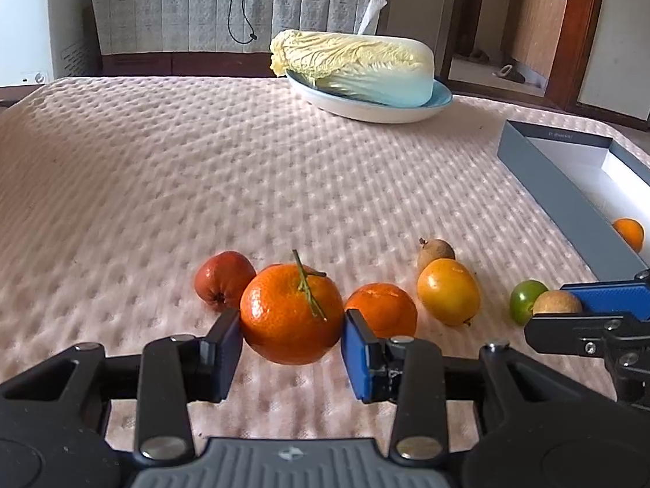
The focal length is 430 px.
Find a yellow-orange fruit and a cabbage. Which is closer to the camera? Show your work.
Yellow-orange fruit: pixel (447, 290), depth ~ 21.8 cm
Cabbage: pixel (351, 66), depth ~ 46.7 cm
Comparison: 21.8 < 46.7
Closer: yellow-orange fruit
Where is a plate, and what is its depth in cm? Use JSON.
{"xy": [369, 109], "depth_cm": 43.5}
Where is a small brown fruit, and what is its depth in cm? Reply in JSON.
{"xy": [435, 251], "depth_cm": 25.0}
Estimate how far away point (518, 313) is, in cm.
22.5
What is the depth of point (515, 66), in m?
3.10
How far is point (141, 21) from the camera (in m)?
1.63
